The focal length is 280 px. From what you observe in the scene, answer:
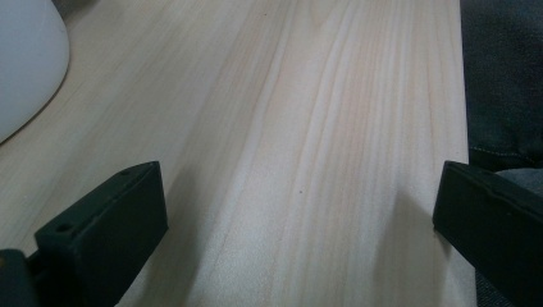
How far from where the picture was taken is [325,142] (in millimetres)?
112

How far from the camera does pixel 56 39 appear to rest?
0.12 m

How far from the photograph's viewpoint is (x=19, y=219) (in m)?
0.10

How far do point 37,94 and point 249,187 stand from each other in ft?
0.31

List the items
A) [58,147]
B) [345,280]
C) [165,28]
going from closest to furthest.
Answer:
[345,280] < [58,147] < [165,28]

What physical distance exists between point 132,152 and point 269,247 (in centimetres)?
6.4

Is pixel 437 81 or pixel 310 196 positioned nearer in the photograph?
pixel 310 196

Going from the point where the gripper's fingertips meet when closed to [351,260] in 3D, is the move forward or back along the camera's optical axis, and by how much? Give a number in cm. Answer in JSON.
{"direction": "back", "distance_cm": 2.2}

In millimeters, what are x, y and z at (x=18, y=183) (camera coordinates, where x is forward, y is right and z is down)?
(102, -93, 11)

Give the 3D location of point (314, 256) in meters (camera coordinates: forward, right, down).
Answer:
(0.091, 0.014, 0.034)

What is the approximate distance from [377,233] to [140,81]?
117 mm

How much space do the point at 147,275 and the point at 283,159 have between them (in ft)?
0.20

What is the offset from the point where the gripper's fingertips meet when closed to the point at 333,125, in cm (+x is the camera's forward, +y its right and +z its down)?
(0.2, 1.6, -1.9)

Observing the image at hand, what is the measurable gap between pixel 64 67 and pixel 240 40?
80 millimetres

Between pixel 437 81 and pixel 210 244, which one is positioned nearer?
pixel 210 244

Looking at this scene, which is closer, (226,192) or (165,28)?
(226,192)

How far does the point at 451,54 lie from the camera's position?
13.5 centimetres

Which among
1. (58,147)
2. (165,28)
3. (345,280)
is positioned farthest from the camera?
(165,28)

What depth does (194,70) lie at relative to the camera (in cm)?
12.9

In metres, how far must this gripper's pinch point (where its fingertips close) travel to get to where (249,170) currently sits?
0.02

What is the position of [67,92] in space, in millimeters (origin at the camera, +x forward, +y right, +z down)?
(122, -90, -27)

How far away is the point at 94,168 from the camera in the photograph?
0.10 metres

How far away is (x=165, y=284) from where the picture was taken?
0.09 metres

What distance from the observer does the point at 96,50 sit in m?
0.13

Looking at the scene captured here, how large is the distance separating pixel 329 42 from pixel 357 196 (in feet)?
0.26

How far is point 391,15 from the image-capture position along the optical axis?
0.487ft

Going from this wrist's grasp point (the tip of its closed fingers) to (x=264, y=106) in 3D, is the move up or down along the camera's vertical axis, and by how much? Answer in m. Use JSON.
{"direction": "up", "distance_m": 0.028}
